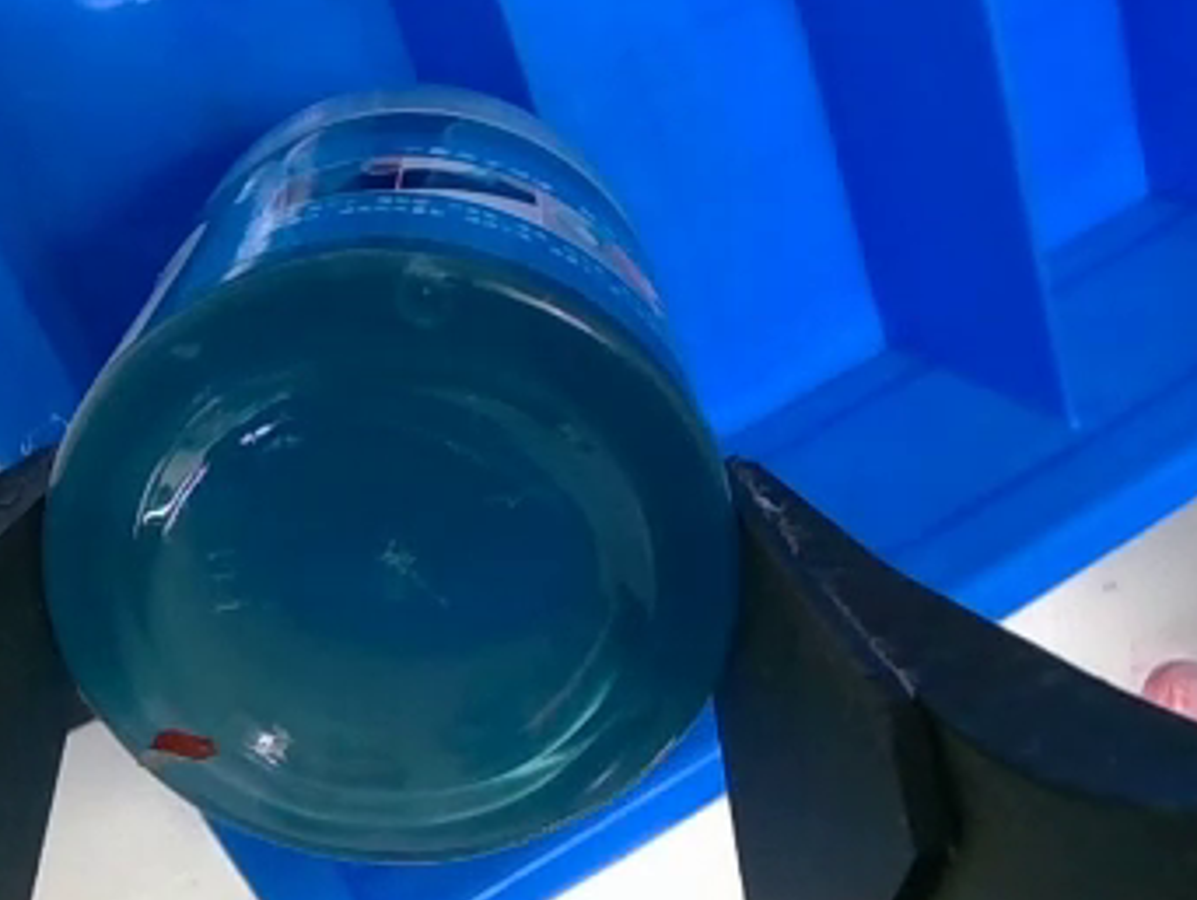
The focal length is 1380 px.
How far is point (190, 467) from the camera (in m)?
0.118
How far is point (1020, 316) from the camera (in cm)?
26.6
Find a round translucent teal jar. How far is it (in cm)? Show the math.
Location: (390, 530)
Edges: (52, 613), (684, 374)
Span in the image = √((684 − 52)² + (613 − 374)²) = 676 px
Real span ≈ 5.5 cm
Distance from the camera = focal length × real span / span in the image = 1380 × 5.5 / 676 = 11.2 cm
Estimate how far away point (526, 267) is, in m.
0.117
